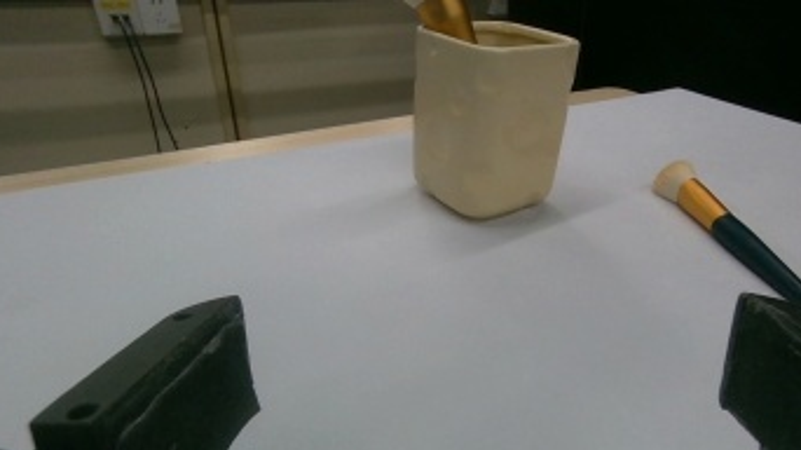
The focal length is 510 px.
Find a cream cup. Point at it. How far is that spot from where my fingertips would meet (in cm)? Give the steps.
Where the fingertips would meet: at (479, 315), depth ~ 11.4 cm
Cream cup: at (493, 113), depth ~ 29.2 cm
Forward = object depth - fingertip depth = 29.2 - 11.4 = 17.8 cm
Right of the fingertips ~ 2.3 cm
Down from the fingertips ~ -10.4 cm
Total distance = sqrt(forward**2 + right**2 + down**2) = sqrt(17.8**2 + 2.3**2 + (-10.4)**2) = 20.7 cm
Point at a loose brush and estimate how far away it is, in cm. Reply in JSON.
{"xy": [729, 230], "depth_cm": 32.1}
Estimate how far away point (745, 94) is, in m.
0.966
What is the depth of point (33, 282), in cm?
26.4
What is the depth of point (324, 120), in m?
1.585
